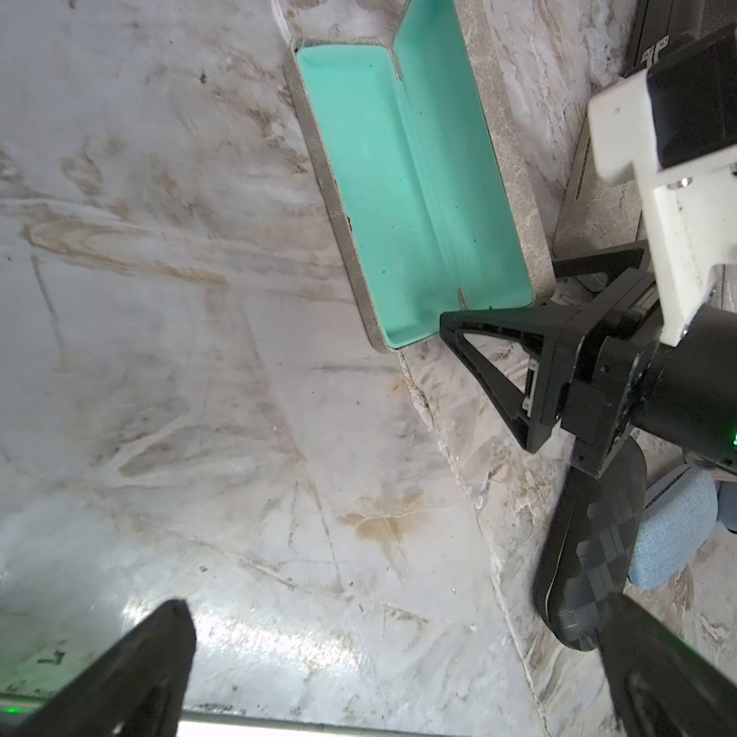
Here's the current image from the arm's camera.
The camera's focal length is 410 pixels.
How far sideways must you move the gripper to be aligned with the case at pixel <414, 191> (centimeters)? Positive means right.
1.2
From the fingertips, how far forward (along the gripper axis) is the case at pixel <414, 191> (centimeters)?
22.3
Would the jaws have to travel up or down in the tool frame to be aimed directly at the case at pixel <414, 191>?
up
